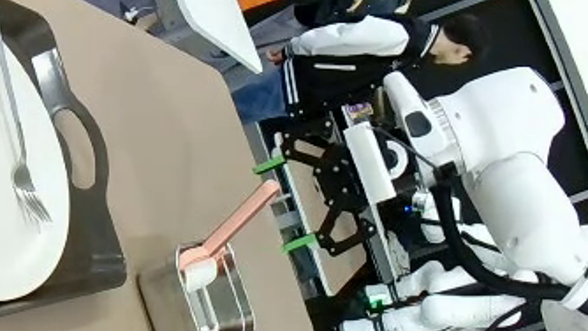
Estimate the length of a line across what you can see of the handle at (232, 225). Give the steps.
Physical span: about 10.8 cm
Endpoints: (206, 251), (276, 182)
Span in the image = sqrt((276 - 206)^2 + (251 - 182)^2) = 98 px
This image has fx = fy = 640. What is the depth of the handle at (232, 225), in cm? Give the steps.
Distance = focal length * physical span / span in the image = 640 * 10.8 / 98 = 70.5 cm
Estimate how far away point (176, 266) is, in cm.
63.9
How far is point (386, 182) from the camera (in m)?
0.58
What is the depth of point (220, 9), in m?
1.57
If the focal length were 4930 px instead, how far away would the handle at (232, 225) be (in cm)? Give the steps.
Distance = focal length * physical span / span in the image = 4930 * 10.8 / 98 = 543.3 cm
